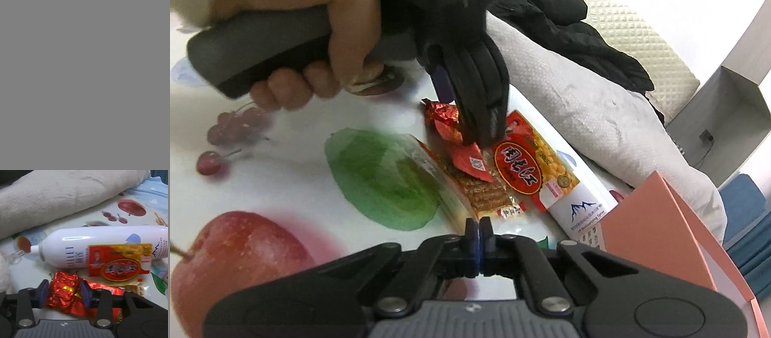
The vector from the crinkled red foil snack packet at (63,293) to the red-yellow corn snack packet at (118,261) has a length of 8 cm.
The image puts the white spray bottle at (109,242) at a depth of 18 cm.
Measured from the camera, the farther of the red-yellow corn snack packet at (118,261) and the grey blanket at (56,189) is the grey blanket.
The distance of the surface at (155,300) from the surface at (2,195) is about 33 cm.
Of the surface at (87,299) and the crinkled red foil snack packet at (63,293), the one nearer the lens is the surface at (87,299).
